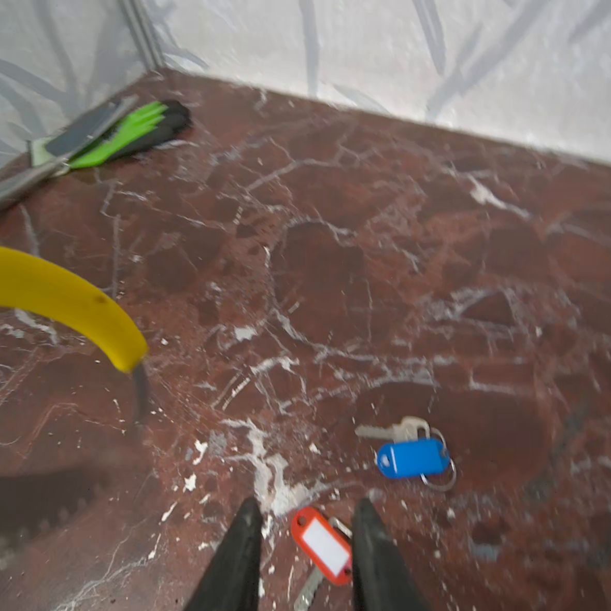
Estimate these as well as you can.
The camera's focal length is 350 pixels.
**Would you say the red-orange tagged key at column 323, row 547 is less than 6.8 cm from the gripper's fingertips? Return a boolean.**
False

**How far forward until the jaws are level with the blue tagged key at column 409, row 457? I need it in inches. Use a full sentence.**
In the pointing direction, the distance still to close between the jaws and the blue tagged key at column 409, row 457 is 4.5 in.

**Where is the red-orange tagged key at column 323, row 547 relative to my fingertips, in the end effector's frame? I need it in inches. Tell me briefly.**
Move 0.6 in right, 5.5 in down and 3.0 in forward.

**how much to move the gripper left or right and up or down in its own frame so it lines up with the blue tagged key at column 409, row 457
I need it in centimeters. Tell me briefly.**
It's 7.8 cm right and 10.8 cm down.

